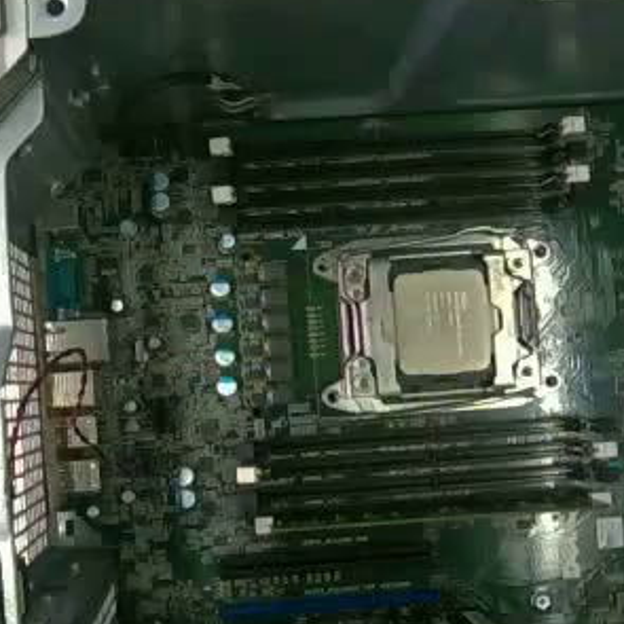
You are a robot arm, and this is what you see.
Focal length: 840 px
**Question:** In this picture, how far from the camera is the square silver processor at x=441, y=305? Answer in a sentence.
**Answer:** Relative to the camera, the square silver processor at x=441, y=305 sits at a depth of 35.2 centimeters.

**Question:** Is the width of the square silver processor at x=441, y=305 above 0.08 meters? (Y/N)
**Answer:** N

